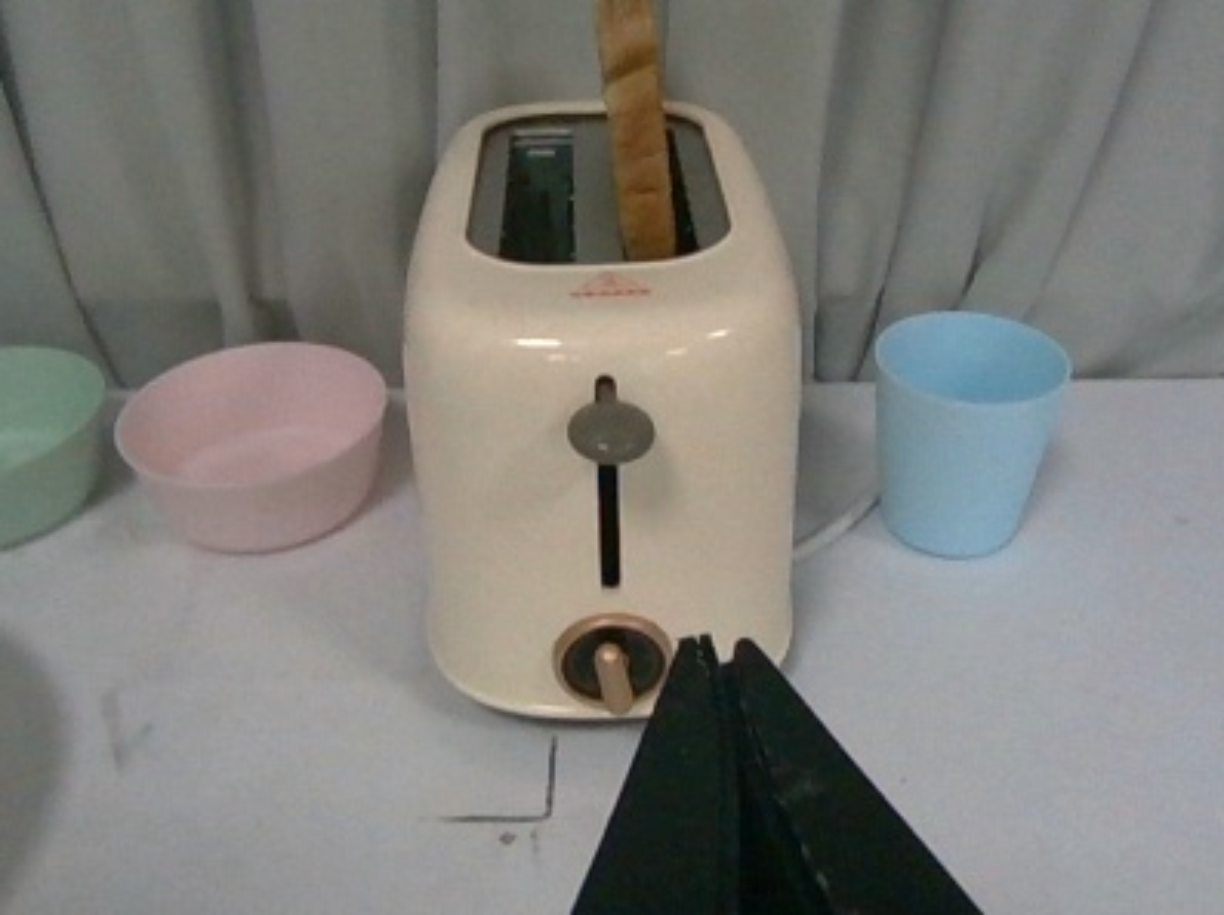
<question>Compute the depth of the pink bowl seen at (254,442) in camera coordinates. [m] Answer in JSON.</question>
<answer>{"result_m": 0.589}</answer>
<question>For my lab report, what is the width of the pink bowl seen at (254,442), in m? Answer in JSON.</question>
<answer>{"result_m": 0.114}</answer>
